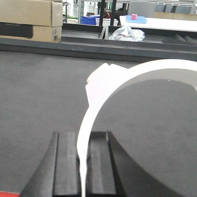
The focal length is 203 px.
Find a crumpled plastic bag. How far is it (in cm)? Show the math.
Pixel: (125, 34)
Endpoints: (113, 32), (144, 34)
Span in pixels = sqrt((144 - 113)**2 + (34 - 32)**2) = 31 px
Actual span ~ 27.5 cm
Depth = focal length * actual span / span in pixels = 203 * 27.5 / 31 = 180.1 cm
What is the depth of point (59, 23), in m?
1.271
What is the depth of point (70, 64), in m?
1.101
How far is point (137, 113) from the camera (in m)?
0.729
